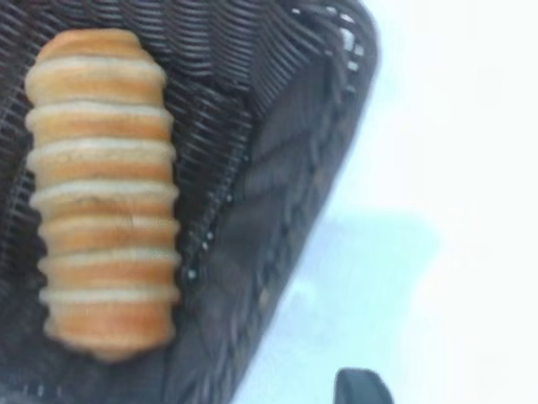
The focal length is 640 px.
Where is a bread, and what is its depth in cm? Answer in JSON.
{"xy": [101, 159], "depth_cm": 27.3}
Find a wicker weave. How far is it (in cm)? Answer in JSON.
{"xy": [270, 77], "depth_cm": 28.9}
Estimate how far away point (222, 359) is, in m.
0.23
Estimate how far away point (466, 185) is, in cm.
32.5
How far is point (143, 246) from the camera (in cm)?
27.1
